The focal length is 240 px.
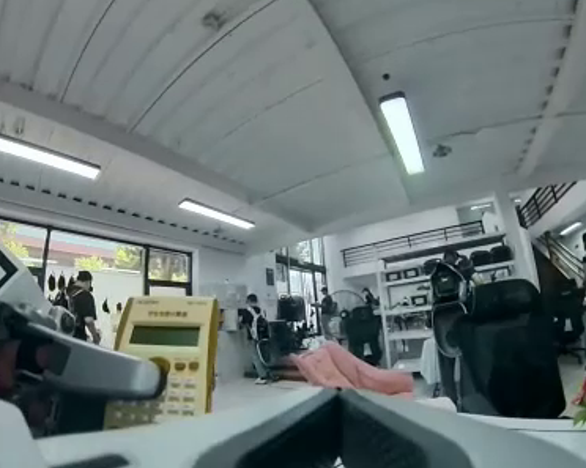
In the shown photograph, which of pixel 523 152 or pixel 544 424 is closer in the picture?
pixel 544 424

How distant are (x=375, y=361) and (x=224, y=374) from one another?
9.236 ft

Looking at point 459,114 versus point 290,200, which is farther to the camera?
point 290,200

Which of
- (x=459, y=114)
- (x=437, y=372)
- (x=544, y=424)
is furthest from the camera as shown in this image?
(x=459, y=114)

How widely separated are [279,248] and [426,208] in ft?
9.255

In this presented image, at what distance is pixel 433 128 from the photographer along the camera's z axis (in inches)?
88.63

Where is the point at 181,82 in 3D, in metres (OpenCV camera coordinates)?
(-0.921, -1.226, 1.792)

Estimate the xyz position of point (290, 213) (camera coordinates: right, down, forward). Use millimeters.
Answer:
(-45, -348, 4103)

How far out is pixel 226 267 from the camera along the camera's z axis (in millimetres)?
4939

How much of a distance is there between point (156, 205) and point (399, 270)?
12.591ft

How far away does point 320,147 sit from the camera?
2.609m

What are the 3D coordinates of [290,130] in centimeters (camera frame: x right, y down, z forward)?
(-4.6, -104.6, 238.4)

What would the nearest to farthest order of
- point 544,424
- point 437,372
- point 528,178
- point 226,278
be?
point 544,424, point 437,372, point 528,178, point 226,278

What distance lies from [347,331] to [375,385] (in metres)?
1.644

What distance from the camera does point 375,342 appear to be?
8.984 ft

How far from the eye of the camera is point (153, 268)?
4.199 meters

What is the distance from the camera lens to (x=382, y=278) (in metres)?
3.268

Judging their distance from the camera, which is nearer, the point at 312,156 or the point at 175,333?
the point at 175,333

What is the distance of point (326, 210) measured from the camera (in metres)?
4.057

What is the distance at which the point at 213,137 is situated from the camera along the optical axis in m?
2.441

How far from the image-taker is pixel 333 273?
14.694 feet

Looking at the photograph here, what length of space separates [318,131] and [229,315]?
3.531 metres

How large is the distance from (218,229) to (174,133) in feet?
8.356
